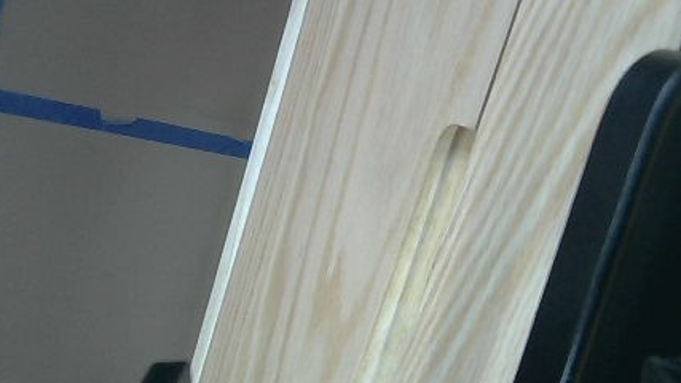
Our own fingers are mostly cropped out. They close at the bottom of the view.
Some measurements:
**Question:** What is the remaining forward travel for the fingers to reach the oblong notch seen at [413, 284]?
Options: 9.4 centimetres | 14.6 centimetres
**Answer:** 9.4 centimetres

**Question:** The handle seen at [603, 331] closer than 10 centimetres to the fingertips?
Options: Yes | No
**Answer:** Yes

